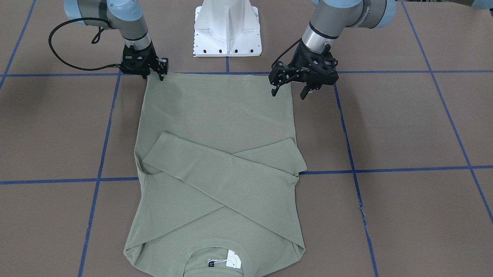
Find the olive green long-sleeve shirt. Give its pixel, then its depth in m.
(219, 167), 0.831 m
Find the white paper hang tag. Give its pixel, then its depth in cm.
(233, 261), 72.6 cm
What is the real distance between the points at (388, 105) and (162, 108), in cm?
81.0
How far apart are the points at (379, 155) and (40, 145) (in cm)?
110.0
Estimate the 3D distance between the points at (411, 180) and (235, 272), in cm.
61.8
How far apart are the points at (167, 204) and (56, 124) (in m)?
0.478
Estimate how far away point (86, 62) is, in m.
0.991
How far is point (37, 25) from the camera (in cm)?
105.8
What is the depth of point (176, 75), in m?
0.975
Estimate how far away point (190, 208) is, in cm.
78.2
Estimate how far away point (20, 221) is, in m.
0.752
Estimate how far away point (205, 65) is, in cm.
101.1
